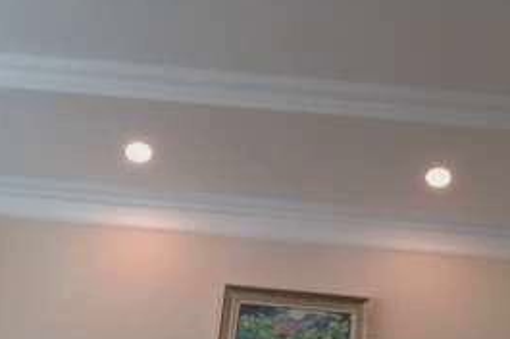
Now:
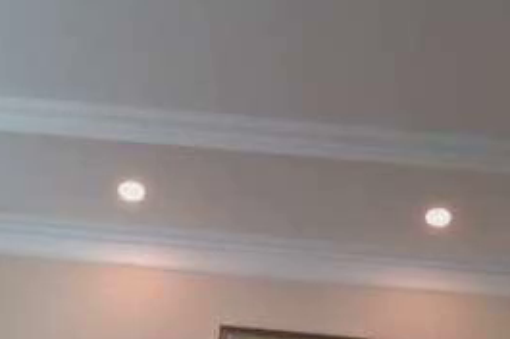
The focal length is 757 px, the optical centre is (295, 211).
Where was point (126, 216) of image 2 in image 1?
[132, 178]
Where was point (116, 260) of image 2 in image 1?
[123, 223]
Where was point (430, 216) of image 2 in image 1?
[430, 176]
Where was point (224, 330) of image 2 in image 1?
[228, 289]
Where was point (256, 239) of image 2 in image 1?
[260, 202]
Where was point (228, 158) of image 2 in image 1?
[233, 116]
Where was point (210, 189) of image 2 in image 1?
[216, 149]
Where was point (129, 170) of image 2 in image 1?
[137, 130]
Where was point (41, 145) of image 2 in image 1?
[51, 103]
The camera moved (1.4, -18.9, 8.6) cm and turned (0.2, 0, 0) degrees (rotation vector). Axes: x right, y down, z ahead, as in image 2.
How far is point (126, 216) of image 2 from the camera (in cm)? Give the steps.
Match in image 1: (132, 178)
Lens distortion: small
With the camera's turn undone = (132, 178) rotated by (-0.2, 0, 0) degrees = (132, 181)
Parallax in y = 181 - 216 = -35 px
Pixels from centre = 181 - 211 = -30 px
Depth = (focal length * move down - pixels from centre * move ahead) / parallax = (757 * (-18.9) - (-30) * 8.6) / (-35) = (-14307.3 - (-258)) / (-35) = -14049.3 / (-35) = 401.4 cm
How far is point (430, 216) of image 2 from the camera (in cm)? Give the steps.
Match in image 1: (430, 176)
Lens distortion: small
With the camera's turn undone = (430, 176) rotated by (-0.2, 0, 0) degrees = (430, 179)
Parallax in y = 179 - 216 = -37 px
Pixels from centre = 179 - 211 = -32 px
Depth = (focal length * move down - pixels from centre * move ahead) / parallax = (757 * (-18.9) - (-32) * 8.6) / (-37) = (-14307.3 - (-275.2)) / (-37) = -14032.1 / (-37) = 379.2 cm
